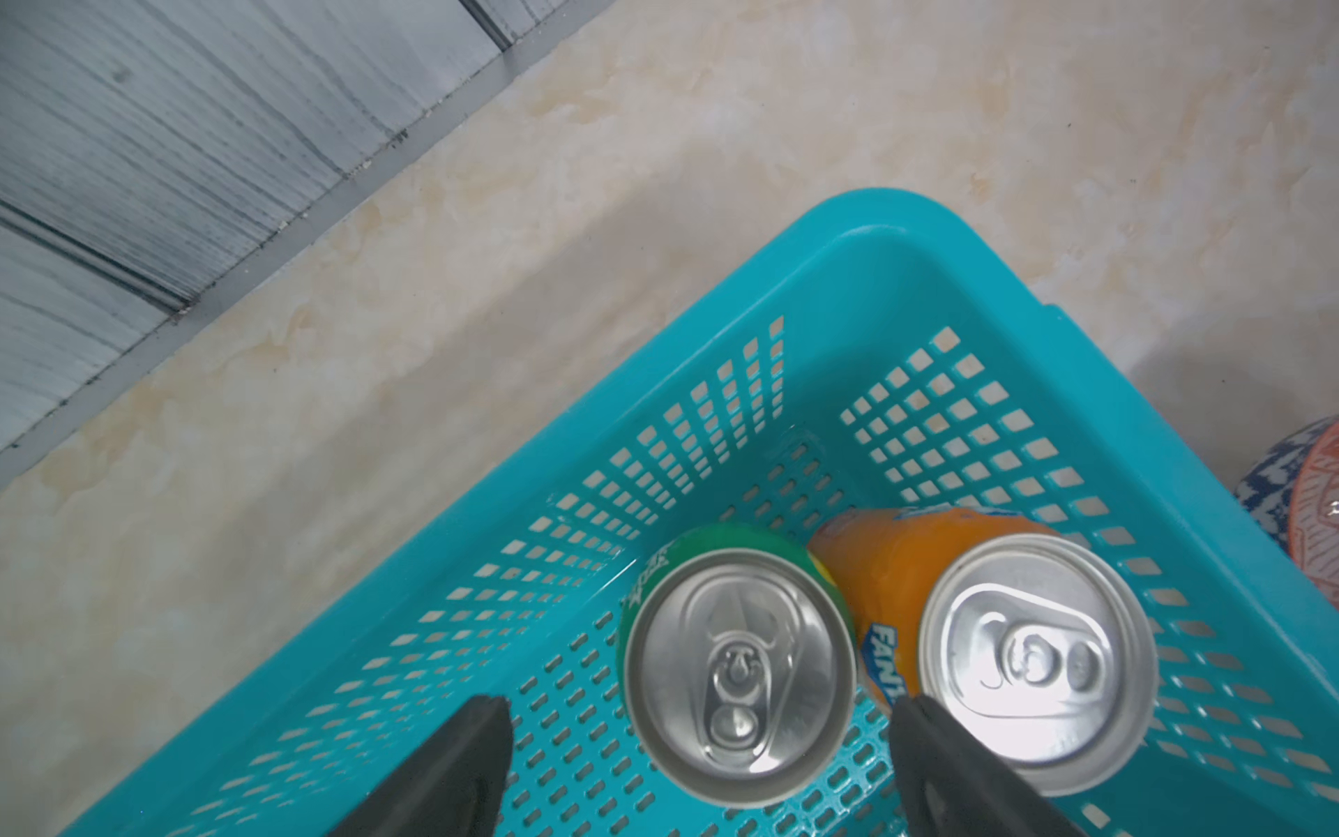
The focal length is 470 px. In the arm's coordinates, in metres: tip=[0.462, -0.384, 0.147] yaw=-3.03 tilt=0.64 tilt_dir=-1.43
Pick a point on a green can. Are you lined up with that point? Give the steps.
Green can: at (740, 674)
Where the gripper would land, going straight down: (686, 689)
Error right in the image ≈ 0.012 m
Error up in the image ≈ 0.003 m
Image right, in the arm's axes = (cos(yaw), sin(yaw)) = (cos(-3.03), sin(-3.03)) = (-0.994, -0.111)
Image up, in the arm's axes = (-sin(yaw), cos(yaw)) = (0.111, -0.994)
Move = error right · image right + error up · image up = 0.012 · (-0.994, -0.111) + 0.003 · (0.111, -0.994) = (-0.012, -0.004) m
New position = tip + move = (0.462, -0.384) + (-0.012, -0.004) = (0.450, -0.388) m
Length of the move = √((-0.012)² + (-0.004)²) = 0.013 m
Lined up (within 0.02 m)? 0.013 < 0.02, so yes
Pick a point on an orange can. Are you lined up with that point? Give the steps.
Orange can: at (1037, 660)
Where the gripper would land, going straight down: (686, 689)
Error right in the image ≈ 0.078 m
Error up in the image ≈ 0.006 m
Image right, in the arm's axes = (cos(yaw), sin(yaw)) = (cos(-3.03), sin(-3.03)) = (-0.994, -0.111)
Image up, in the arm's axes = (-sin(yaw), cos(yaw)) = (0.111, -0.994)
Move = error right · image right + error up · image up = 0.078 · (-0.994, -0.111) + 0.006 · (0.111, -0.994) = (-0.077, -0.015) m
New position = tip + move = (0.462, -0.384) + (-0.077, -0.015) = (0.385, -0.399) m
Length of the move = √((-0.077)² + (-0.015)²) = 0.078 m
Lined up (within 0.02 m)? 0.078 ≥ 0.02, so no
